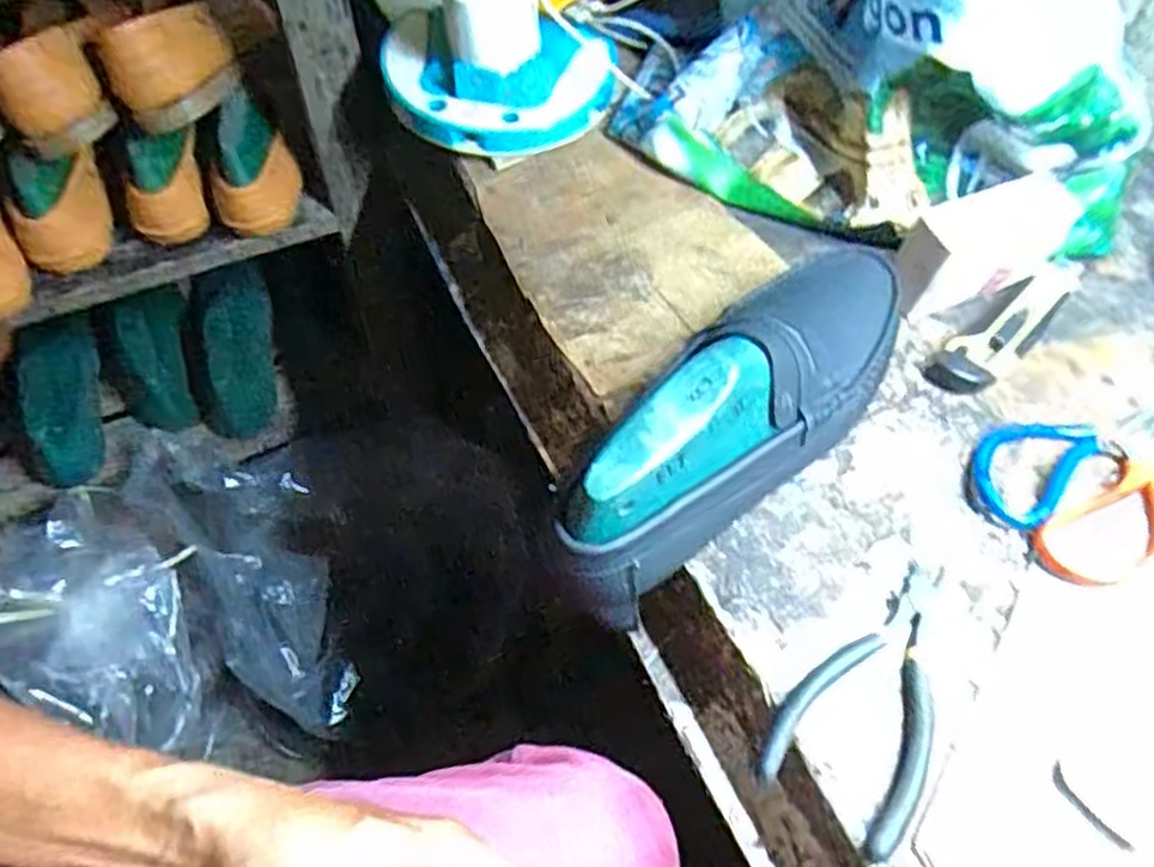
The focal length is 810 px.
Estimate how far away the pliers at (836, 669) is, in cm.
39.9
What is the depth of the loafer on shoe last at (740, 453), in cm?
44.2
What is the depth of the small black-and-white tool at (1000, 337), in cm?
53.3
